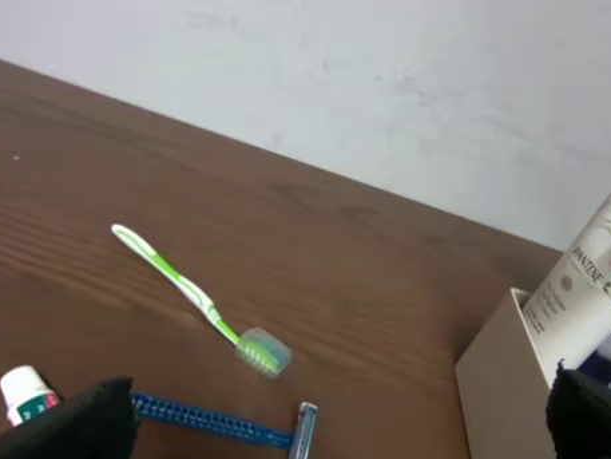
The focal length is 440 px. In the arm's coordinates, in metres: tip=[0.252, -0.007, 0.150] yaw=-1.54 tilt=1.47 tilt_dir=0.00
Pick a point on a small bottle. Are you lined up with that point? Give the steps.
Small bottle: pixel (28, 395)
Spot straight below the gripper: below the picture
Offset right in the picture ≈ -0.109 m
Offset up in the picture ≈ 0.078 m
Picture right, in the arm's axes = (cos(yaw), sin(yaw)) = (cos(-1.54), sin(-1.54)) = (0.031, -1.000)
Picture up, in the arm's axes = (-sin(yaw), cos(yaw)) = (1.000, 0.031)
Move = offset right × picture right + offset up × picture up = -0.109 × (0.031, -1.000) + 0.078 × (1.000, 0.031) = (0.075, 0.111) m
New position = tip + move = (0.252, -0.007) + (0.075, 0.111) = (0.327, 0.104) m
Length of the move = √(0.075² + 0.111²) = 0.134 m
Lined up (within 0.02 m)? 0.134 ≥ 0.02, so no
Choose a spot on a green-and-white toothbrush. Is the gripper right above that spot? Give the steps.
Green-and-white toothbrush: pixel (260, 348)
Spot straight below the gripper: below the picture
Offset right in the picture ≈ 0.002 m
Offset up in the picture ≈ 0.149 m
Picture right, in the arm's axes = (cos(yaw), sin(yaw)) = (cos(-1.54), sin(-1.54)) = (0.031, -1.000)
Picture up, in the arm's axes = (-sin(yaw), cos(yaw)) = (1.000, 0.031)
Move = offset right × picture right + offset up × picture up = 0.002 × (0.031, -1.000) + 0.149 × (1.000, 0.031) = (0.149, 0.003) m
New position = tip + move = (0.252, -0.007) + (0.149, 0.003) = (0.401, -0.004) m
Length of the move = √(0.149² + 0.003²) = 0.149 m
Lined up (within 0.02 m)? 0.149 ≥ 0.02, so no
